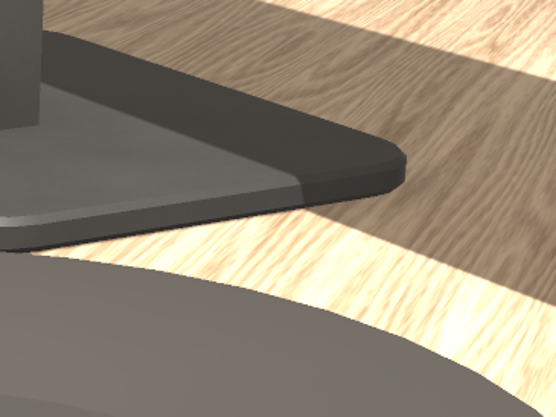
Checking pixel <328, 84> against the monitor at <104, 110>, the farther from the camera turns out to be pixel <328, 84>.
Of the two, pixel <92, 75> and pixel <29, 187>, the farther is pixel <92, 75>.
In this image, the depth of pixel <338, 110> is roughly 70.5 cm.
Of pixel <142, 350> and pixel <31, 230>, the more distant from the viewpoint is pixel <31, 230>.
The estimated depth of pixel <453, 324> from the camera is 49.1 cm.
